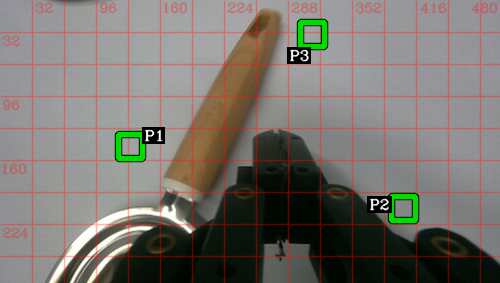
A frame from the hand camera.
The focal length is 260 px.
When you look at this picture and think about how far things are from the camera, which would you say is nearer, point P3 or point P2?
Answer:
point P2
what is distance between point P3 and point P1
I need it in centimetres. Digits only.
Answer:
12.9
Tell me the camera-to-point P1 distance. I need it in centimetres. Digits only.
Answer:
14.1
